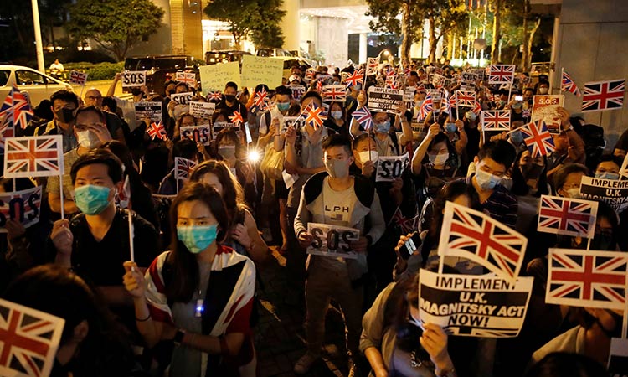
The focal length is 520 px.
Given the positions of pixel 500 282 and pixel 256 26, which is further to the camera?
pixel 256 26

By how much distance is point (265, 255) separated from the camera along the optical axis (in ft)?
12.8

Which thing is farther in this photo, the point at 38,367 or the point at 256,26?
the point at 256,26

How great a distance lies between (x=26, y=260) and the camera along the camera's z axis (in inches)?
146

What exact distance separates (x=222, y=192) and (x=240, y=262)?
0.95 meters

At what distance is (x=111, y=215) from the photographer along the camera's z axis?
346cm

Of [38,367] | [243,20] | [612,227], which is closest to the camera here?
[38,367]

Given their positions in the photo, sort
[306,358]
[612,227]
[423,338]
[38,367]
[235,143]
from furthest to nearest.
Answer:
[235,143]
[306,358]
[612,227]
[423,338]
[38,367]

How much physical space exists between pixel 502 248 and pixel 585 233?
173cm

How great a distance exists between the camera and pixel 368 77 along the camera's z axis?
51.9 feet

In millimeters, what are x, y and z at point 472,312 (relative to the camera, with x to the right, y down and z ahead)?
(708, 551, 2330)

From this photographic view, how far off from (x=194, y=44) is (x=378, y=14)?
17028 millimetres

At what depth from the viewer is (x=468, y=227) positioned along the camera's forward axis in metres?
2.37

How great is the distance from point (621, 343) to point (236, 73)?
9062mm

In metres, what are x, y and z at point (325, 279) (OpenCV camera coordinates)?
(0.09, 0.76, 4.38)

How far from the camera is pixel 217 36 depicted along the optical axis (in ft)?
159

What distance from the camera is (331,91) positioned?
937 centimetres

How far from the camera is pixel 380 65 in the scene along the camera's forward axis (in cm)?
1756

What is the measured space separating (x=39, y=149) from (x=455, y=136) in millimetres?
5837

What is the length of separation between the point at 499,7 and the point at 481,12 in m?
13.9

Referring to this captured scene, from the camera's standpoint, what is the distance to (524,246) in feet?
7.44

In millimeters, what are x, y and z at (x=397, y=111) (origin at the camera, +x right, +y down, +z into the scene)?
(1230, -1144, 7715)

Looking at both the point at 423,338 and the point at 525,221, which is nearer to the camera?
the point at 423,338
